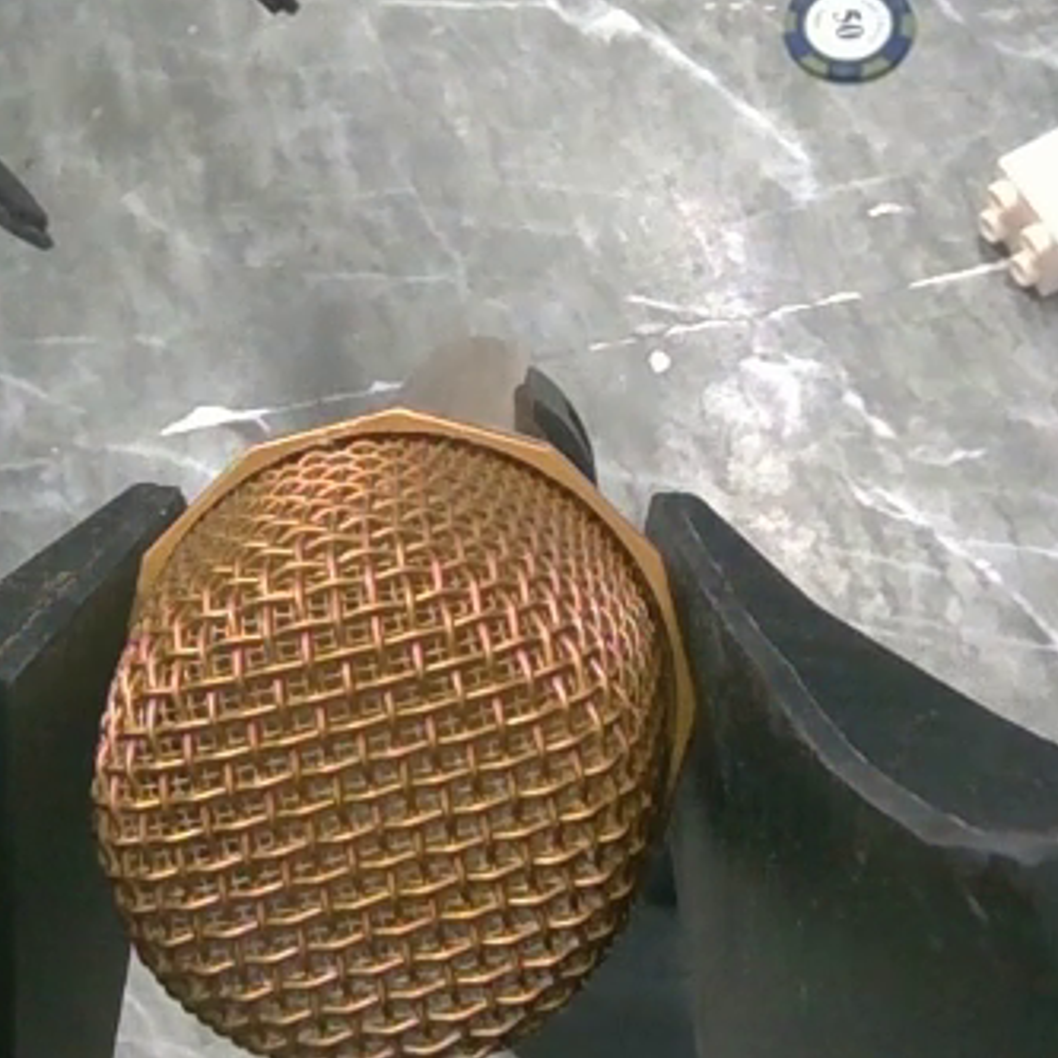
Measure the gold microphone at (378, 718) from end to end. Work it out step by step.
Physical size ≈ 5.0 cm
Opposite edges: (242, 459), (540, 1025)
Size in pixels = √((540 − 242)² + (1025 − 459)²) = 640 px
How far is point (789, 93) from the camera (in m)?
0.433
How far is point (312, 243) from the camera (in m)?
0.446
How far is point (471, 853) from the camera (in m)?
0.094
